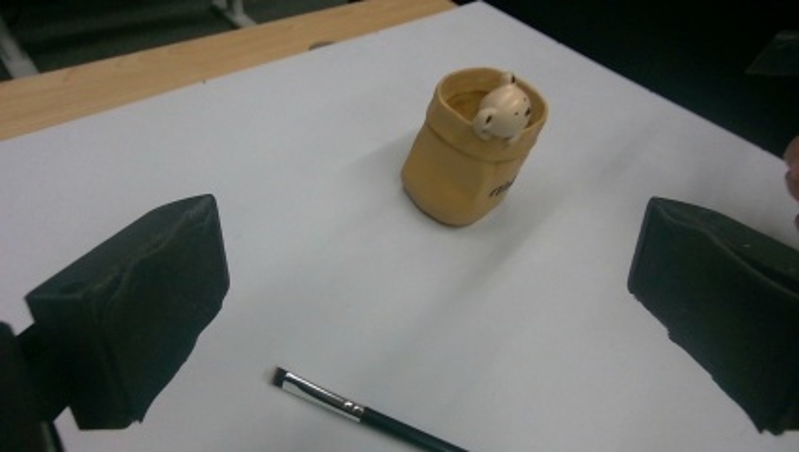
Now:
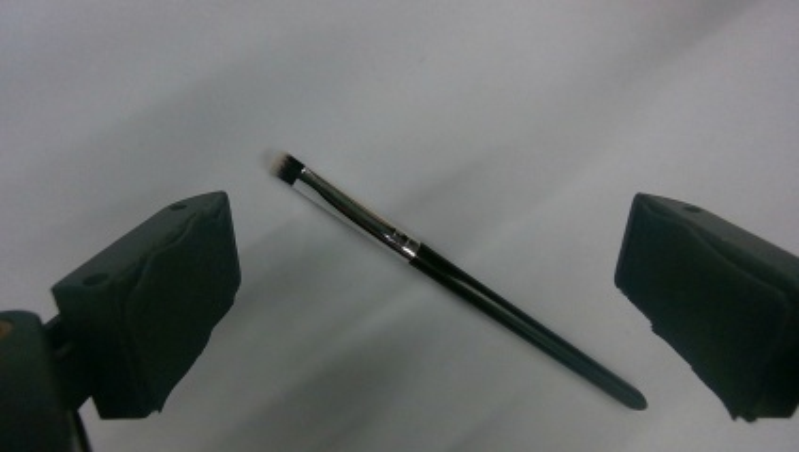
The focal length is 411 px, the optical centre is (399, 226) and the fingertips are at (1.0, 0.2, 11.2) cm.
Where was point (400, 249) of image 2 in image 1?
[352, 411]
